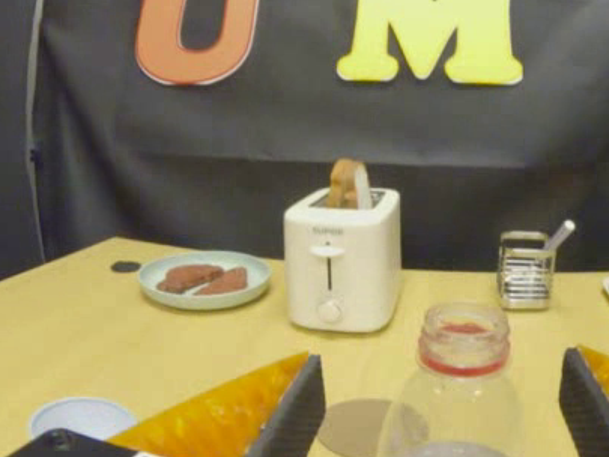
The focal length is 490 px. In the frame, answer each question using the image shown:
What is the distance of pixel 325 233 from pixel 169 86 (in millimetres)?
612

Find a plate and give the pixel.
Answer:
(205, 304)

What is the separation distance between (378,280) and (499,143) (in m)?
0.438

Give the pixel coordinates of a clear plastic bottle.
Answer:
(451, 451)

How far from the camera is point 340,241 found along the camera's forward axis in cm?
55.1

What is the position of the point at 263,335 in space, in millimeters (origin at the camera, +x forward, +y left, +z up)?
(573, 53, -145)

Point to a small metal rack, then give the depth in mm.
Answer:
(527, 271), 629 mm

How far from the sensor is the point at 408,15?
0.818 meters

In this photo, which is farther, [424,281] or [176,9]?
[176,9]

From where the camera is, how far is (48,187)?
42.00 inches

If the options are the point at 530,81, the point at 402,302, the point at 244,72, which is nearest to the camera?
the point at 402,302

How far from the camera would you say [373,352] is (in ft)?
1.733

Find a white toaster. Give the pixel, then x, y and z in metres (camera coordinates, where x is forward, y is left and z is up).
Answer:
[342, 260], at (0.554, -0.041, -0.042)

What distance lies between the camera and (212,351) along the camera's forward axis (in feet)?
1.757

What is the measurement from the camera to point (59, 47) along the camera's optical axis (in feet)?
3.218

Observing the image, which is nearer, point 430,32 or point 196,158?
point 430,32

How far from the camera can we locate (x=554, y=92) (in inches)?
30.30

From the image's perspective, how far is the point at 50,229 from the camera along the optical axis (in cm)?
109.3

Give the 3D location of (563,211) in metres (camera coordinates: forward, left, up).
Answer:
(0.815, -0.470, 0.028)

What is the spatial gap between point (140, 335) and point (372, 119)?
57.9 cm

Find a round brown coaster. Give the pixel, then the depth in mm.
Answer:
(354, 429), 382 mm

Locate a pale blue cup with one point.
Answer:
[80, 418]

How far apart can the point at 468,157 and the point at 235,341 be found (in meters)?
0.549
